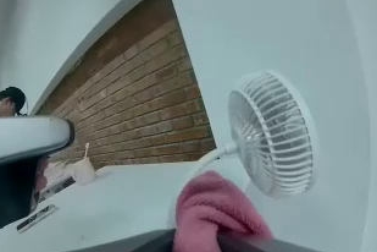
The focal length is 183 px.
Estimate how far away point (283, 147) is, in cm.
14.9
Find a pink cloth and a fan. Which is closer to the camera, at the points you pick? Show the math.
Pink cloth: at (209, 210), depth ≈ 9.9 cm
Fan: at (275, 134), depth ≈ 15.1 cm
Comparison: 9.9 < 15.1
Closer: pink cloth
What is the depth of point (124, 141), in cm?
107.8
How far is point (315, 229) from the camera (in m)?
0.461
